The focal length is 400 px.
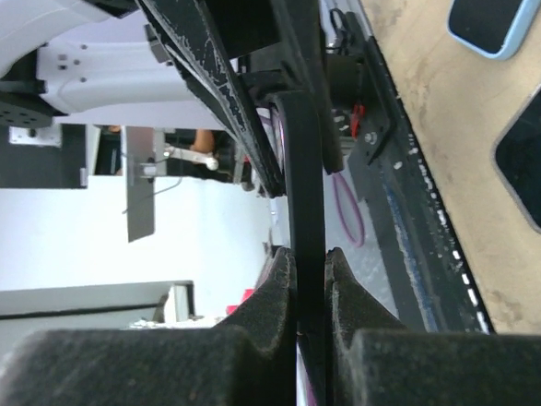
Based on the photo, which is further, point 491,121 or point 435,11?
point 435,11

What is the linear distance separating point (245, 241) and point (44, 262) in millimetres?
1424

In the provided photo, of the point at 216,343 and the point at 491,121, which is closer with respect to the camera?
the point at 216,343

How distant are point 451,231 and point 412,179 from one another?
0.236 ft

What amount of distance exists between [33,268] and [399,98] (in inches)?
126.57

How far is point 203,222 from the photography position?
318.0 cm

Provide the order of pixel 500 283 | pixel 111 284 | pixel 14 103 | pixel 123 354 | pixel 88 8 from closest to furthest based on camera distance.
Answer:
pixel 123 354
pixel 500 283
pixel 88 8
pixel 14 103
pixel 111 284

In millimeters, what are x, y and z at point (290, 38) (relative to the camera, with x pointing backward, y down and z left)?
(-137, -56, -7)

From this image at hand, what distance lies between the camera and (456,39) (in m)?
0.29

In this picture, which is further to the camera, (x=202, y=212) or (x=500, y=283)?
(x=202, y=212)

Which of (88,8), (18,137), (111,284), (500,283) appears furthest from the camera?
(111,284)

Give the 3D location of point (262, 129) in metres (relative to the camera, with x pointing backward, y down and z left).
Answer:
(-0.146, -0.026, 0.002)

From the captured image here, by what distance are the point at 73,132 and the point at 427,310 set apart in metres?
1.17

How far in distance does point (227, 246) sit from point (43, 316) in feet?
4.77

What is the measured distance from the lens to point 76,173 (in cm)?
123.8

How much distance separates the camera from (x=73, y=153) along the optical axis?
123.0 cm

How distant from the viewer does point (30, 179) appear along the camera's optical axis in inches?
48.12

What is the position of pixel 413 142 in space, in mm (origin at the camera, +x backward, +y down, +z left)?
(-369, -58, -136)

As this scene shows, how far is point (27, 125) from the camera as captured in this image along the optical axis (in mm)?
454

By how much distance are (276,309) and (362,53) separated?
43.4 cm

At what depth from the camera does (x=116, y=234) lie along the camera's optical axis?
124.25 inches

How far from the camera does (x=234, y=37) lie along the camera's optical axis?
14.2 cm

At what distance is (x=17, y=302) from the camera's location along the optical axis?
3.04 m
